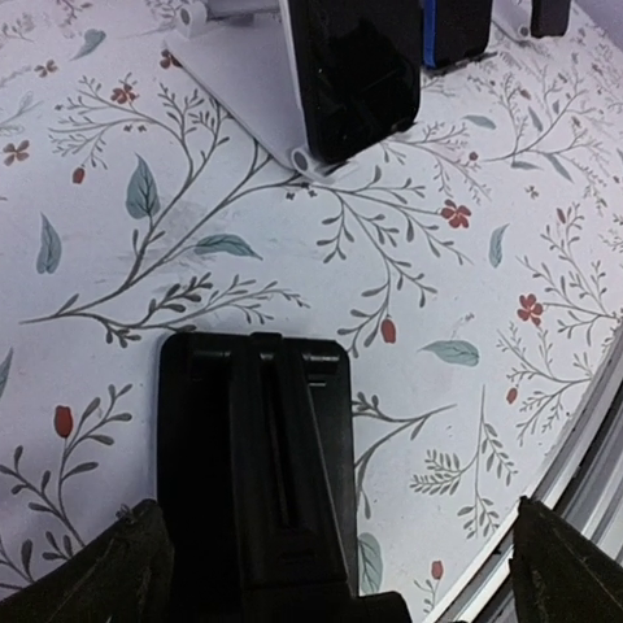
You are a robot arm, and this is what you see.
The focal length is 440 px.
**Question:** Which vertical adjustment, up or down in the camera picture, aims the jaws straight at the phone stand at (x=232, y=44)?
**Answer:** Up.

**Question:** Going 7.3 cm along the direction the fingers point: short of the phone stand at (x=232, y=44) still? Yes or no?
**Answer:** Yes.

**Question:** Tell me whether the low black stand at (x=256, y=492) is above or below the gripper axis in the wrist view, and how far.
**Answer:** 0.3 cm up.

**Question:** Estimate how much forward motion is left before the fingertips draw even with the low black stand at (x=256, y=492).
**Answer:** Approx. 0.8 cm.

